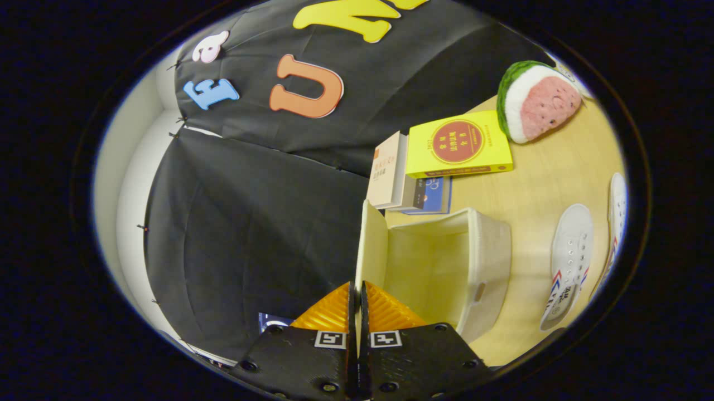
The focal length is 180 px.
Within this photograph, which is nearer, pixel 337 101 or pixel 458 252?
pixel 458 252

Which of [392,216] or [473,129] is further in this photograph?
[392,216]

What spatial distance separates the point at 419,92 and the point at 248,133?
0.852m

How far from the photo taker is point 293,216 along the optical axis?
85.8 cm

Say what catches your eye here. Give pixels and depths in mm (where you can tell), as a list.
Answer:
- yellow book (460, 145): 353 mm
- table (530, 189)
- plush watermelon slice (538, 100)
- storage box (485, 267): 176 mm

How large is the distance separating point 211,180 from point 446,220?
108.0cm

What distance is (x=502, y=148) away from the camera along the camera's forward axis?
275 mm

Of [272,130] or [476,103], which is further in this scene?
[272,130]

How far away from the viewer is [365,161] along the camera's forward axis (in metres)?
0.873

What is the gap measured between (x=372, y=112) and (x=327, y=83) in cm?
20.9

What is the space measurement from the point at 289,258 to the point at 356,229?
1.304 ft

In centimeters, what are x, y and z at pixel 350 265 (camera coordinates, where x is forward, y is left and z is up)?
(92.2, 6.6, -38.0)

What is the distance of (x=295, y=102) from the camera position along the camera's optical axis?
57.0 centimetres

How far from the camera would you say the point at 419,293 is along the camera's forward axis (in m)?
0.348

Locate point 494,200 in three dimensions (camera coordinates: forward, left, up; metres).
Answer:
(0.317, -0.291, 0.012)

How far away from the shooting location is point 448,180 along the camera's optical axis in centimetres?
42.9

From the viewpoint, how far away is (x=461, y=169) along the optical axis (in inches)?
13.93

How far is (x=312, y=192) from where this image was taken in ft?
2.942
